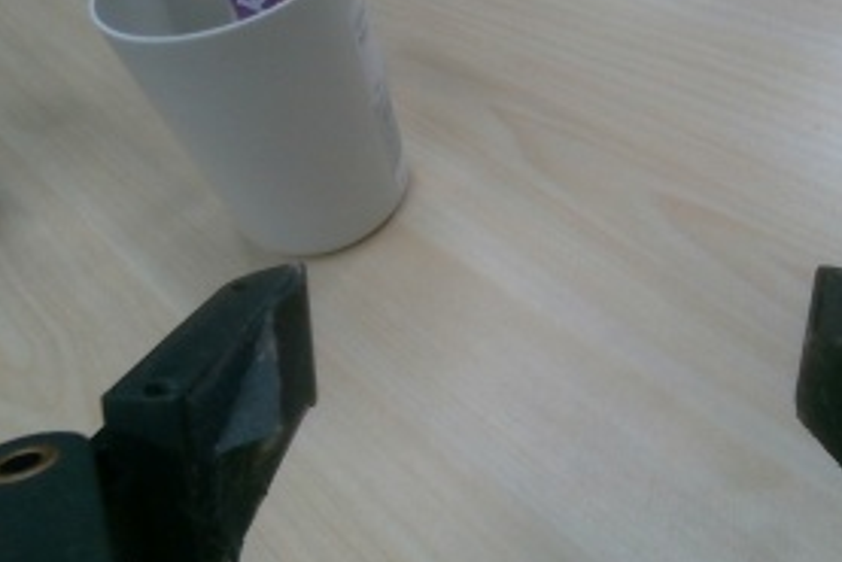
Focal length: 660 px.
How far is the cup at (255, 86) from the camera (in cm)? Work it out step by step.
True size: about 6.9 cm
Edge pixels: (160, 114), (379, 51)
Apparent size = sqrt((379 - 160)^2 + (114 - 51)^2) = 228 px
Distance = focal length * true size / apparent size = 660 * 6.9 / 228 = 20.0 cm
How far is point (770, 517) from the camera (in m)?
0.168
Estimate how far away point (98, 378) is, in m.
0.226
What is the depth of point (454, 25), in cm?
33.4
